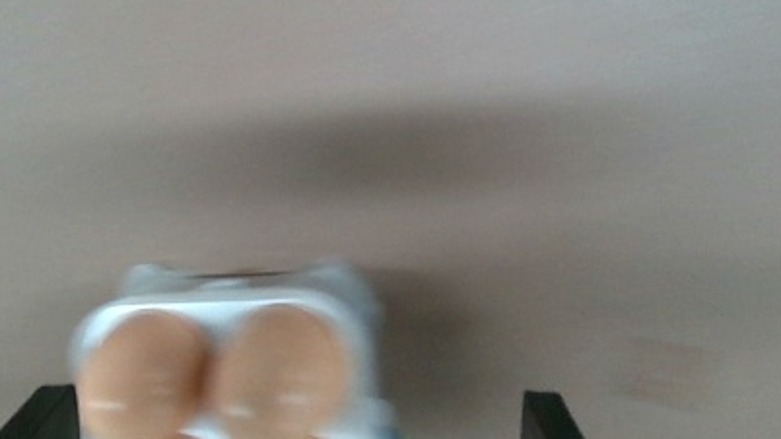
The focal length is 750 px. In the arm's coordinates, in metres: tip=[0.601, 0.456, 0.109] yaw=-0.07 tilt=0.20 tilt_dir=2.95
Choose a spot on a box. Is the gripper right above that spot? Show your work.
Box: at (372, 335)
Where the gripper would land: (384, 268)
Offset right in the image ≈ -0.003 m
Offset up in the image ≈ -0.024 m
Image right, in the arm's axes = (cos(yaw), sin(yaw)) = (cos(-0.07), sin(-0.07)) = (0.998, -0.070)
Image up, in the arm's axes = (-sin(yaw), cos(yaw)) = (0.070, 0.998)
Move = offset right · image right + offset up · image up = -0.003 · (0.998, -0.070) + (-0.024) · (0.070, 0.998) = (-0.005, -0.024) m
New position = tip + move = (0.601, 0.456) + (-0.005, -0.024) = (0.596, 0.432) m
Distance to move = √((-0.005)² + (-0.024)²) = 0.025 m
Lined up (within 0.02 m)? 0.025 ≥ 0.02, so no
